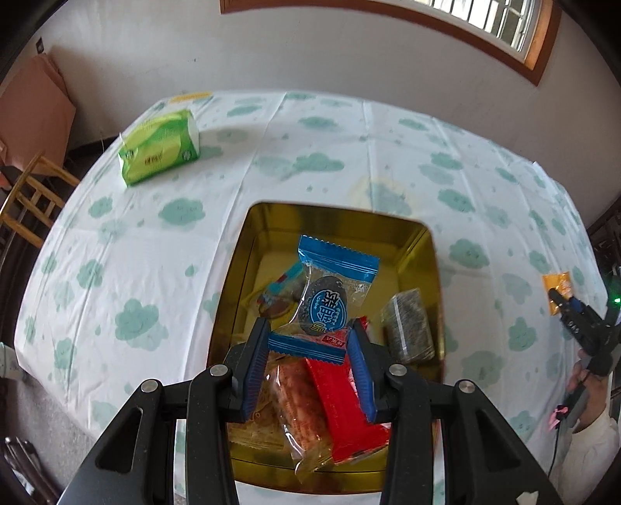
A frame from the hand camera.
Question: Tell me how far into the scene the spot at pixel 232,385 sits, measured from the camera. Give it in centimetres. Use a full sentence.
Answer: From where the picture was taken, the spot at pixel 232,385 is about 7.1 cm away.

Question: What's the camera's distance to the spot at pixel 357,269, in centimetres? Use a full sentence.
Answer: From where the picture was taken, the spot at pixel 357,269 is about 12.6 cm away.

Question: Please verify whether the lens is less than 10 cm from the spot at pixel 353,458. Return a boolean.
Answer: False

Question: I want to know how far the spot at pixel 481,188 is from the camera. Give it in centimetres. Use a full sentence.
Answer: The distance between the lens and the spot at pixel 481,188 is 31.7 cm.

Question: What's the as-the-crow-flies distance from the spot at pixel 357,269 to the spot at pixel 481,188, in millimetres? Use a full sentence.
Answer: The distance of the spot at pixel 357,269 from the spot at pixel 481,188 is about 358 mm.

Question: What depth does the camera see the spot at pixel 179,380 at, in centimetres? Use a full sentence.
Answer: From the lens, the spot at pixel 179,380 is about 18.2 cm away.

